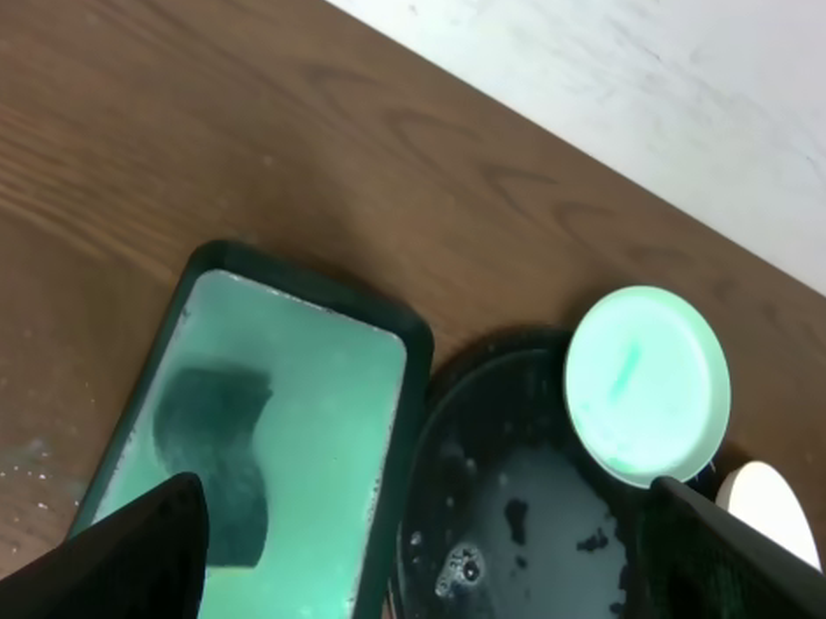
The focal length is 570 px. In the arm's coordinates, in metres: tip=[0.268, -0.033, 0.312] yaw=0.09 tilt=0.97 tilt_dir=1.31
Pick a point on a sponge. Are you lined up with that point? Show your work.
Sponge: at (220, 453)
Where the gripper would land if lowered vertically: (194, 544)
Gap right in the picture ≈ 0.007 m
Gap up in the picture ≈ 0.057 m
Picture right, in the arm's axes = (cos(yaw), sin(yaw)) = (cos(0.09), sin(0.09)) = (0.996, 0.090)
Picture up, in the arm's axes = (-sin(yaw), cos(yaw)) = (-0.090, 0.996)
Move = gap right × picture right + gap up × picture up = 0.007 × (0.996, 0.090) + 0.057 × (-0.090, 0.996) = (0.002, 0.057) m
Target = tip + move = (0.268, -0.033) + (0.002, 0.057) = (0.270, 0.024) m
Length of the move = √(0.002² + 0.057²) = 0.057 m
Lined up (within 0.02 m)? 0.057 ≥ 0.02, so no
